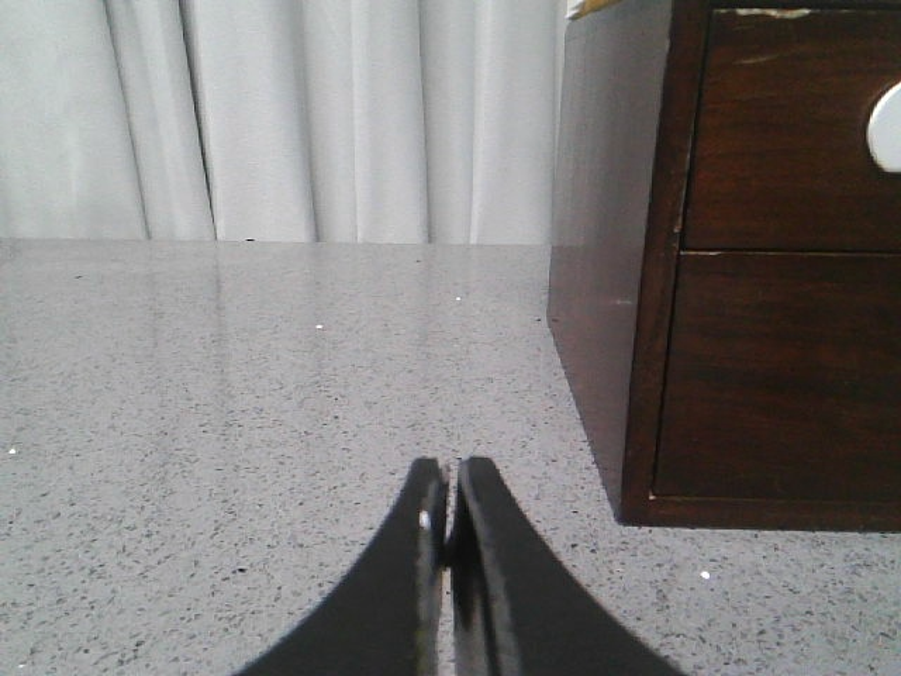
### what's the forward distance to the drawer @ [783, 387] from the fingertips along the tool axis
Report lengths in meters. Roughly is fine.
0.14 meters

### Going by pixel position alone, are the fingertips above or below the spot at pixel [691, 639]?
above

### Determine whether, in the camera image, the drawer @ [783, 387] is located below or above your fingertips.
above

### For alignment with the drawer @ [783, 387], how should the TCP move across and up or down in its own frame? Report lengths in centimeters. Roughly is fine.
right by 13 centimeters, then down by 5 centimeters

